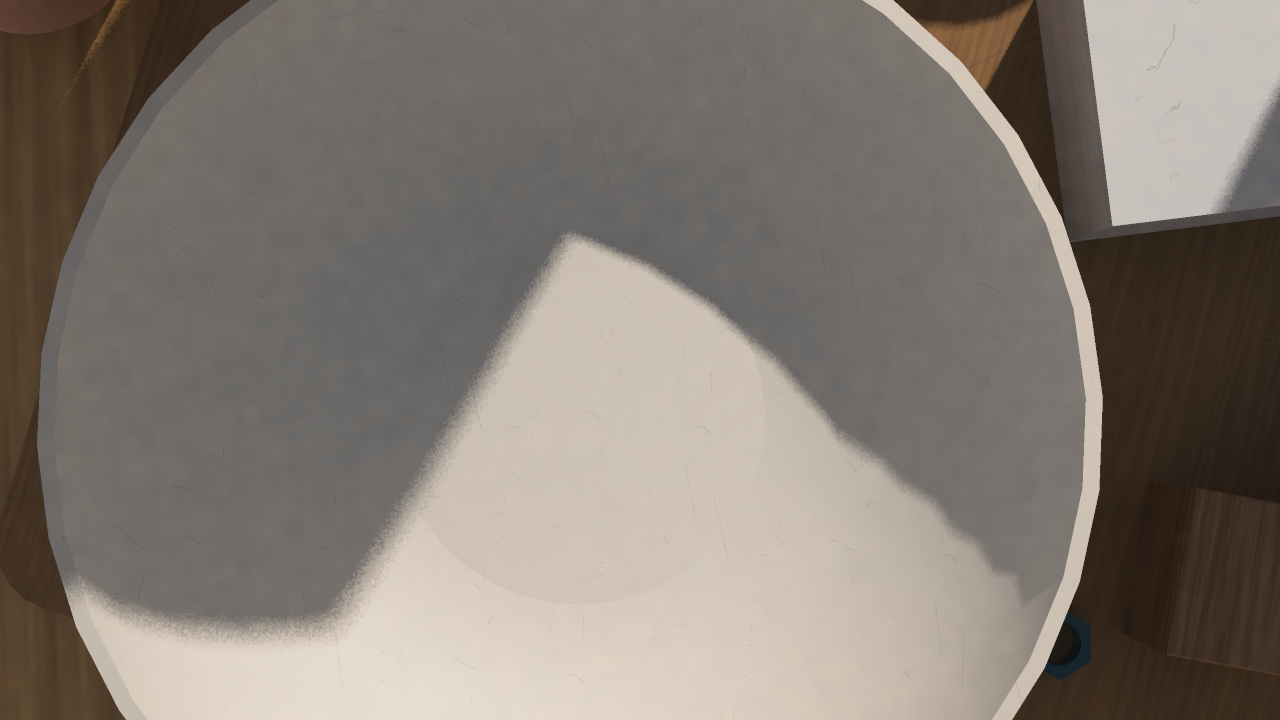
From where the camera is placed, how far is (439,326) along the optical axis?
37.6cm

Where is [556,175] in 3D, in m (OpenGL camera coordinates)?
(-0.017, 0.038, -0.375)

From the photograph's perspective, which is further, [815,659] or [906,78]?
[815,659]

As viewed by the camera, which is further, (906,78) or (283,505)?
(283,505)

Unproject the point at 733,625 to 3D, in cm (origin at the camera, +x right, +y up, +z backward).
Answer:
(1.9, -5.4, -37.3)

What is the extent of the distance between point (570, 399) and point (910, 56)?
0.327 ft

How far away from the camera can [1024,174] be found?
0.325 metres

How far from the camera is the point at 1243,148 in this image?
1.130 feet

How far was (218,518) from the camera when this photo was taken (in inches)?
14.14

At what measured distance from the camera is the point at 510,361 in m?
0.376

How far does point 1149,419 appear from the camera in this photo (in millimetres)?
380

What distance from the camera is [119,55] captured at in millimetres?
383

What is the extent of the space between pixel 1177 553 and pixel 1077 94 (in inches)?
3.58

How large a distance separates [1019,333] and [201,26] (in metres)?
0.179

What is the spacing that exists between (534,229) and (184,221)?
7.1 centimetres

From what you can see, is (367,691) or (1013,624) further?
(367,691)

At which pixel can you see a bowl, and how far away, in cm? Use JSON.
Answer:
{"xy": [570, 373], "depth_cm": 37.5}

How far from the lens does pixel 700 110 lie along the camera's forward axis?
0.366 m
